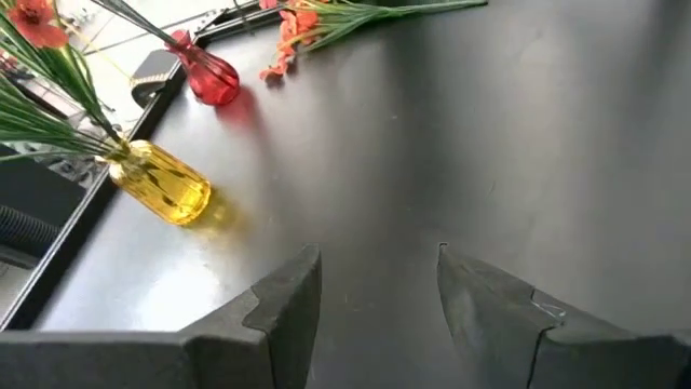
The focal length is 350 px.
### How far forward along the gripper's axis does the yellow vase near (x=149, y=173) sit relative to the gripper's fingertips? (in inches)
Approx. 9.7 inches.

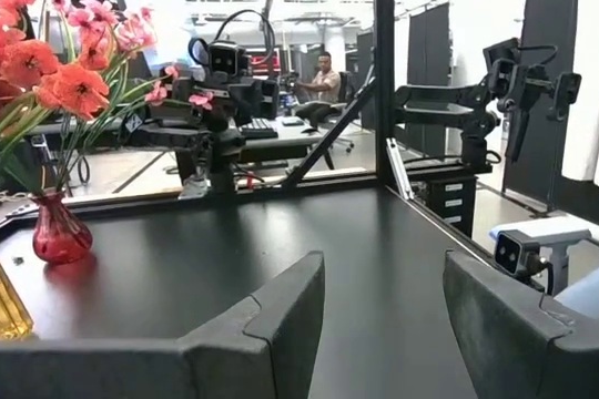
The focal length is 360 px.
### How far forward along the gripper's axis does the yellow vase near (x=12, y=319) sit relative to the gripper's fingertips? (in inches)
Approx. 7.4 inches.

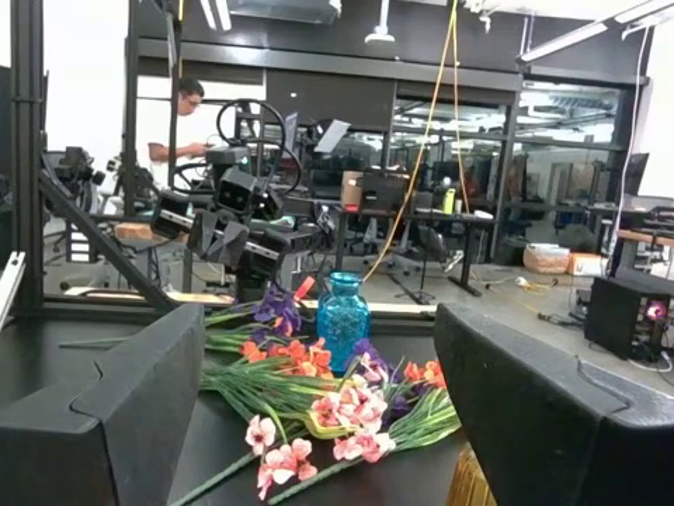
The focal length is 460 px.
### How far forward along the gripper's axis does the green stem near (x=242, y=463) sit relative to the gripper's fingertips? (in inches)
Approx. 8.4 inches.

